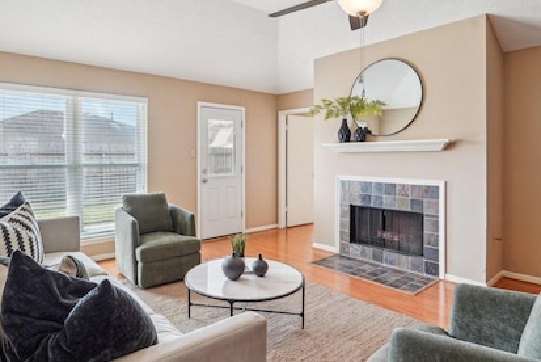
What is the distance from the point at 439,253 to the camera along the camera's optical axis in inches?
151

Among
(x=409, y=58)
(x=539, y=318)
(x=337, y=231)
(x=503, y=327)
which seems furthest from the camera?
(x=337, y=231)

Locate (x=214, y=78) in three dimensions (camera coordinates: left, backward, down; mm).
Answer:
(822, -5012, -1479)

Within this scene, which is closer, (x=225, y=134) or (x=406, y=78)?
(x=406, y=78)

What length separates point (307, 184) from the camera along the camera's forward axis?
6.54 m

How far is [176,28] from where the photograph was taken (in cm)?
380

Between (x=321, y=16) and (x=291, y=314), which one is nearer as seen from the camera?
(x=291, y=314)

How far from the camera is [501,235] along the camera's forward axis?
3996 mm

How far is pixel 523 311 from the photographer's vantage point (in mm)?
1670

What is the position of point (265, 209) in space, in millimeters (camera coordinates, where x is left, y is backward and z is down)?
(120, -6133, 455)

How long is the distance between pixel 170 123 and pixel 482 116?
351 centimetres

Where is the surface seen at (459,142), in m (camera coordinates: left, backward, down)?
(-1.79, -3.65, -0.39)

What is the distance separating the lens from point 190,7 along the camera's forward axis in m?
3.59

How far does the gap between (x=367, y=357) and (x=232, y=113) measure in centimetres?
391

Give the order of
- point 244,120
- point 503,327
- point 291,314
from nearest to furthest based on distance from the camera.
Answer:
point 503,327 → point 291,314 → point 244,120

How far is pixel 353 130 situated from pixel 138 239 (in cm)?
273

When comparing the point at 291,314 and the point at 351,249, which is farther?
the point at 351,249

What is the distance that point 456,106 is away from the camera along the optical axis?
364cm

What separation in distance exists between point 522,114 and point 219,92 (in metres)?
3.64

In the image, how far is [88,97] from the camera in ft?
12.9

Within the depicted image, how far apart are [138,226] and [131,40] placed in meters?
2.02

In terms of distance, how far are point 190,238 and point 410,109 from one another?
105 inches

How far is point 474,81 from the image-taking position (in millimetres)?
3508
